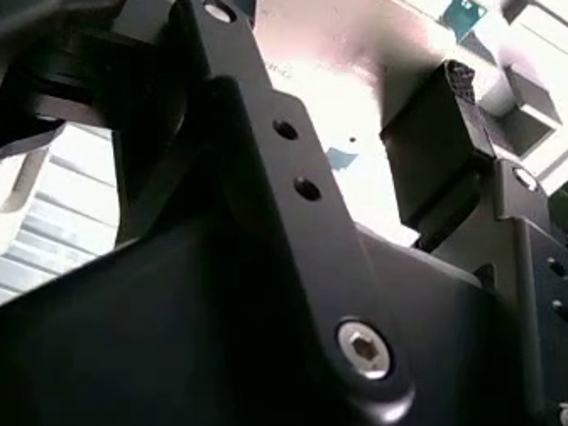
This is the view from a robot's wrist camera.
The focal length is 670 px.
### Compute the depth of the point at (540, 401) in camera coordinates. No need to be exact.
8 centimeters from the camera.

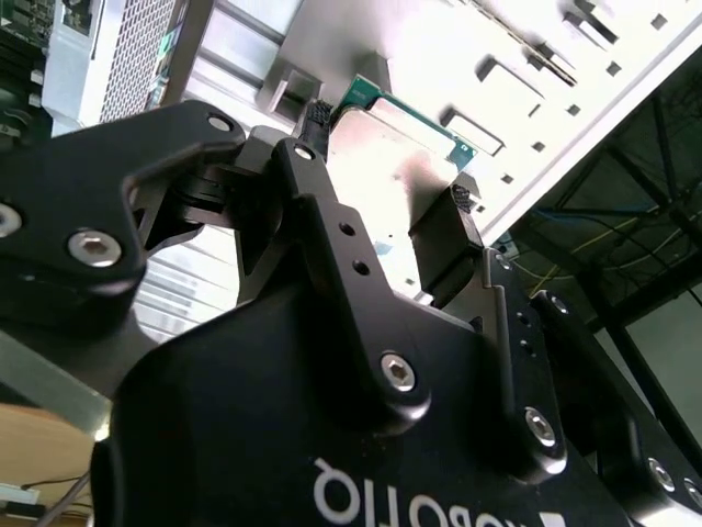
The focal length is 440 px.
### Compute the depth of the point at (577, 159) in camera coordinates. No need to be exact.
40 centimeters from the camera.

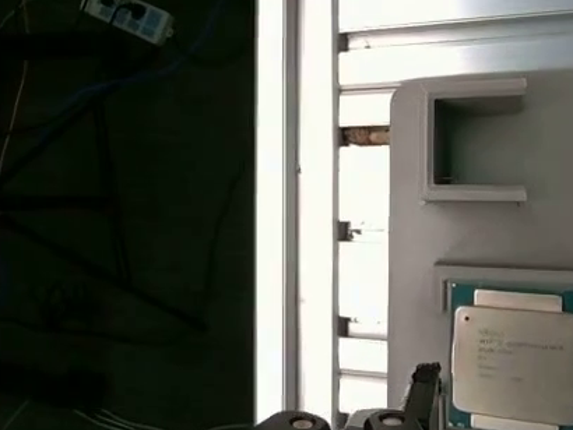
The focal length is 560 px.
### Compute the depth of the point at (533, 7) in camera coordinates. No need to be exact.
19 centimeters from the camera.

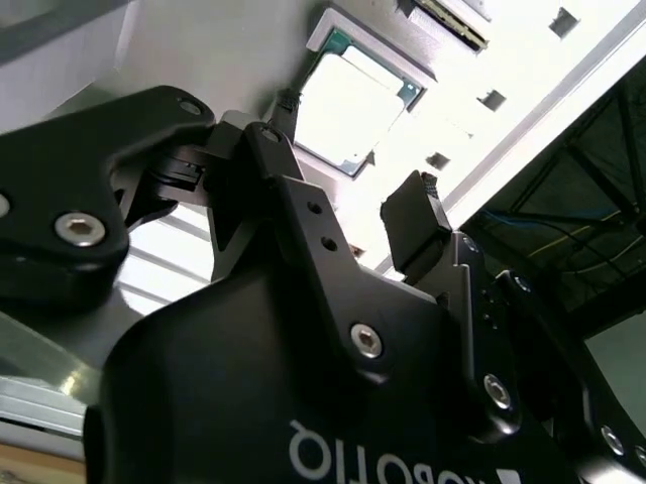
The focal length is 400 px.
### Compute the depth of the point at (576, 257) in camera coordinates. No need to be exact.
133 centimeters from the camera.

